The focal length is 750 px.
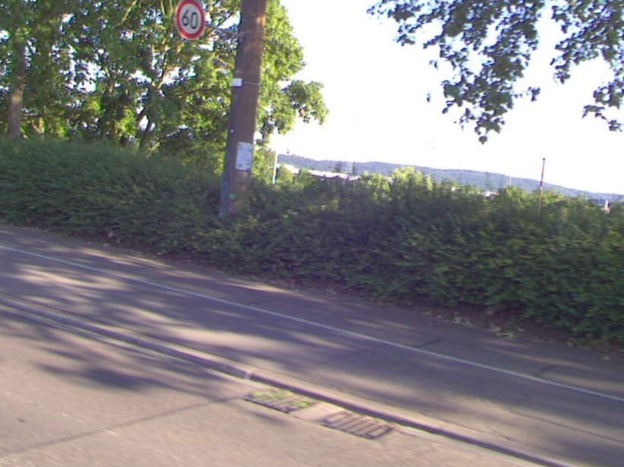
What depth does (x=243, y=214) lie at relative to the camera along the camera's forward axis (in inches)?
465

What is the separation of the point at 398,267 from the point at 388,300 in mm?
454

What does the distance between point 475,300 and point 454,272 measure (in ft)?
1.42

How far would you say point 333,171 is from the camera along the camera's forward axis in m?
12.8

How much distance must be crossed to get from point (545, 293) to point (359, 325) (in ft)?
7.75

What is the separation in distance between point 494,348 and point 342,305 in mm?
2236

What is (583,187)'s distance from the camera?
9586mm

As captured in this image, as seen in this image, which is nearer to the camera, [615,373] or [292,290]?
[615,373]

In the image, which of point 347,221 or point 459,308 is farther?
point 347,221

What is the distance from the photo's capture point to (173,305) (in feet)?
27.9

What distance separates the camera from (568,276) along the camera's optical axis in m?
8.82

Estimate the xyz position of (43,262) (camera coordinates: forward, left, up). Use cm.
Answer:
(1038, 365, -37)

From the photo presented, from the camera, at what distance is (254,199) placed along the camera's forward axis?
486 inches

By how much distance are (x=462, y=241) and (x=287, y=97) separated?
17361mm

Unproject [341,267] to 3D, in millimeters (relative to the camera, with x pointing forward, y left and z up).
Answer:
(10532, -422, -450)

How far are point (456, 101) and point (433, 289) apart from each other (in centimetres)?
287

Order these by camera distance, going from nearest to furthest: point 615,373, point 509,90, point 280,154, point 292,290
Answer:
1. point 615,373
2. point 292,290
3. point 509,90
4. point 280,154

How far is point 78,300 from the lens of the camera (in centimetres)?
827

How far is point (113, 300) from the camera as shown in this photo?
333 inches

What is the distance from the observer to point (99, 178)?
536 inches

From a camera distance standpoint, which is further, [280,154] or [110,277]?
[280,154]

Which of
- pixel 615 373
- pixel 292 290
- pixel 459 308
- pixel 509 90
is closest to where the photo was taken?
pixel 615 373

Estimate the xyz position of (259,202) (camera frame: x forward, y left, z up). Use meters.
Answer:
(12.33, 0.85, 0.49)
